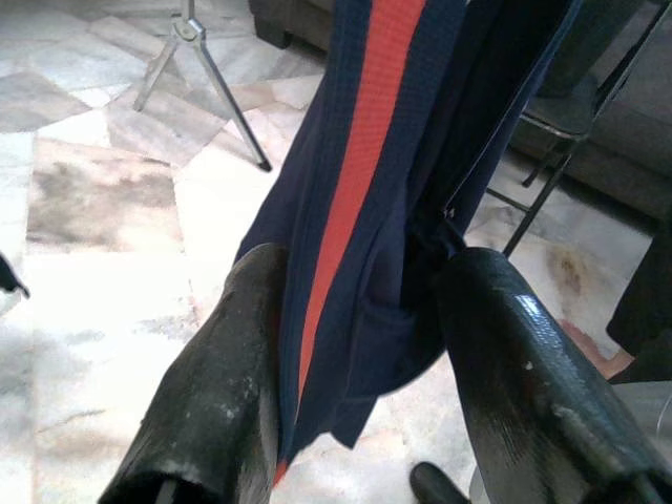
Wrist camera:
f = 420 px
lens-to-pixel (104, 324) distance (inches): 30.6
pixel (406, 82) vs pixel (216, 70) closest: pixel (406, 82)
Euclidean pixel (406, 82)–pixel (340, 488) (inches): 30.4
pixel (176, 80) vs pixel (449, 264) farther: pixel (176, 80)
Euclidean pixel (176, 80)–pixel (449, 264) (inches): 53.7
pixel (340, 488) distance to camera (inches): 27.9
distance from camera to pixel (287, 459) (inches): 3.3
